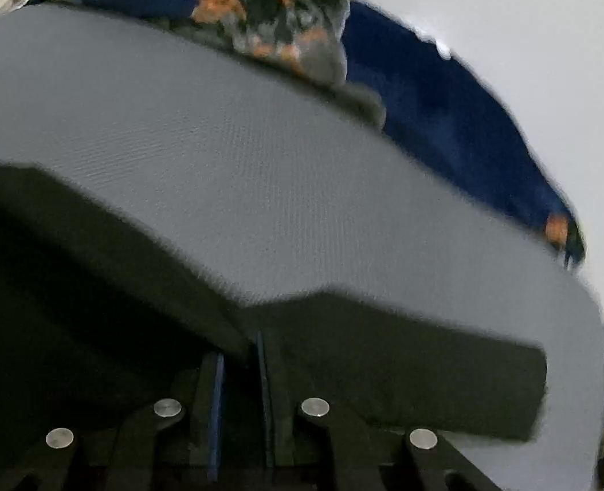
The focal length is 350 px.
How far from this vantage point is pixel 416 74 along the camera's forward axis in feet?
1.21

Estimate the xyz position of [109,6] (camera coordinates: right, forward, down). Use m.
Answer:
(-0.284, 0.404, -0.384)

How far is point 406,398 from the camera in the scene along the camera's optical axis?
17.9cm

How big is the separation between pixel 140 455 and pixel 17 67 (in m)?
0.50

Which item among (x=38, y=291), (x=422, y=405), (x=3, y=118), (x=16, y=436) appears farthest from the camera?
(x=3, y=118)

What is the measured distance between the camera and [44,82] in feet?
1.01

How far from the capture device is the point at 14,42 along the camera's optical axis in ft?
1.09

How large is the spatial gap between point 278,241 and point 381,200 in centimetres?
13.1

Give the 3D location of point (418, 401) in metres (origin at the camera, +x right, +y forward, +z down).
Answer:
(0.069, 0.181, 0.087)

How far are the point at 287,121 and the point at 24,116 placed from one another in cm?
29.7

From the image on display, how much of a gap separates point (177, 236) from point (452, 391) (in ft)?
0.75

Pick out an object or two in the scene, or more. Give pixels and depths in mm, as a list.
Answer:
- mattress [244,180]: 317 mm
- pant leg [416,364]: 195 mm
- pants [15,273]: 141 mm

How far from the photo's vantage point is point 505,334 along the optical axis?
1.074ft

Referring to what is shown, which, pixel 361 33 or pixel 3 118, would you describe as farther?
pixel 361 33

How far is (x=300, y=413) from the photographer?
0.08 m

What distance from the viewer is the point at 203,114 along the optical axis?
1.138ft

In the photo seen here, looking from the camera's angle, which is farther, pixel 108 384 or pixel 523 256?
pixel 523 256

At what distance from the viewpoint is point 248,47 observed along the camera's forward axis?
40.4 centimetres
